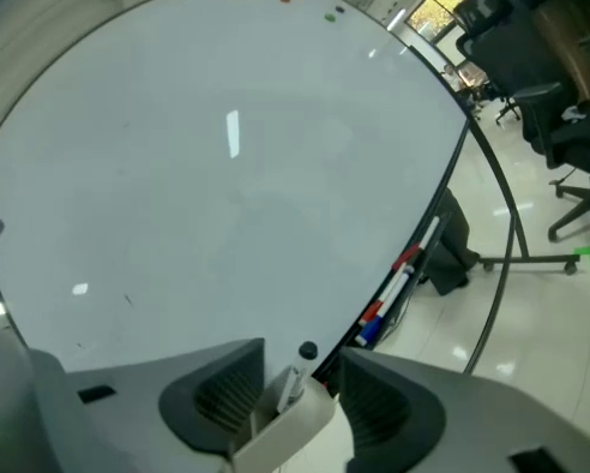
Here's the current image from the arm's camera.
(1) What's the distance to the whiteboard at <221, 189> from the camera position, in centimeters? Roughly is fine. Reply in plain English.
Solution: From where the picture was taken, the whiteboard at <221, 189> is about 20 cm away.
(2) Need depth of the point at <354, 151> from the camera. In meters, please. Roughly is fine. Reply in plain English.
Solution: The point at <354, 151> lies at roughly 0.25 m from the camera.
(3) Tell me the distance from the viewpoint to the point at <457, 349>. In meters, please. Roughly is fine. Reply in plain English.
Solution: The distance from the camera to the point at <457, 349> is 0.61 m.
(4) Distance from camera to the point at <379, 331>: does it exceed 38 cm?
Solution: No
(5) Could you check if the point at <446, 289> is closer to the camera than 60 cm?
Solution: No
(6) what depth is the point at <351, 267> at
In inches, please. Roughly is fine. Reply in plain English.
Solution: The point at <351, 267> sits 9 in from the camera.
